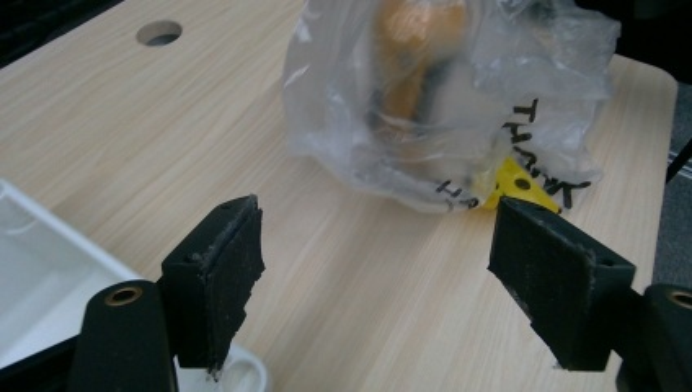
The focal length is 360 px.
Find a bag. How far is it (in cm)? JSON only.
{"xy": [438, 85], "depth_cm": 21.6}
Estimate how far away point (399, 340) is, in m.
0.228
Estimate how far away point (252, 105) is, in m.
0.337
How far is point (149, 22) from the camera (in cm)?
40.4
